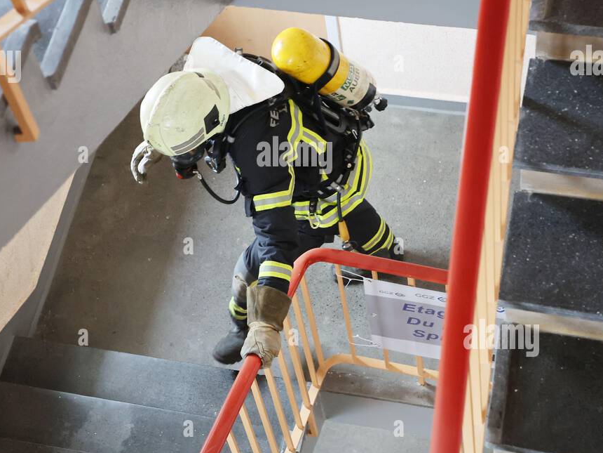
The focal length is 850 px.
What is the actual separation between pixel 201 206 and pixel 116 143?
0.98 m

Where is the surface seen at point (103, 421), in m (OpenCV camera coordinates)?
(-1.13, 1.11, 4.90)

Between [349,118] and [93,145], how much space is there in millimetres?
1472

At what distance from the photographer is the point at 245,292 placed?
4.59 meters

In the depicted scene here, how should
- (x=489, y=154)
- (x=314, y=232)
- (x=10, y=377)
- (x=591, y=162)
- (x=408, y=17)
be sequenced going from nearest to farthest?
(x=489, y=154) < (x=591, y=162) < (x=408, y=17) < (x=314, y=232) < (x=10, y=377)

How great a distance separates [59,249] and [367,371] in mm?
2762

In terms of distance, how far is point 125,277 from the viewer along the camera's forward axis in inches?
243

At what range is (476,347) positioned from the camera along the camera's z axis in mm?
1901

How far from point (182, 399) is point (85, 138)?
261 centimetres

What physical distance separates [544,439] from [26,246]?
4216mm

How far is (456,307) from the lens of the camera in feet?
5.44

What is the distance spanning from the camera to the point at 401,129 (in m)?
6.59

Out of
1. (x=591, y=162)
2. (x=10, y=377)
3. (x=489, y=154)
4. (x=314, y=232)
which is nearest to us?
(x=489, y=154)

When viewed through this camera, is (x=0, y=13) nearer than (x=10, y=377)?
Yes

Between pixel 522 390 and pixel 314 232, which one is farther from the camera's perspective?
pixel 314 232

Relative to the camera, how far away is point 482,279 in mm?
2027

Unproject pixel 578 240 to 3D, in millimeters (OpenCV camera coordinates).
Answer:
(812, 41, 2515)

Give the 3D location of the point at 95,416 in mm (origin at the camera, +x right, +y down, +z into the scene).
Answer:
(-1185, 1085, 4939)

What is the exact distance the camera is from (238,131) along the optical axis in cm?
351

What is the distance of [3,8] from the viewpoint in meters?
2.66

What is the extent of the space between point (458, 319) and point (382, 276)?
12.2 ft

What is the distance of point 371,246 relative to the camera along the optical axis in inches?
198

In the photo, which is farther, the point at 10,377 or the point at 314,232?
the point at 10,377
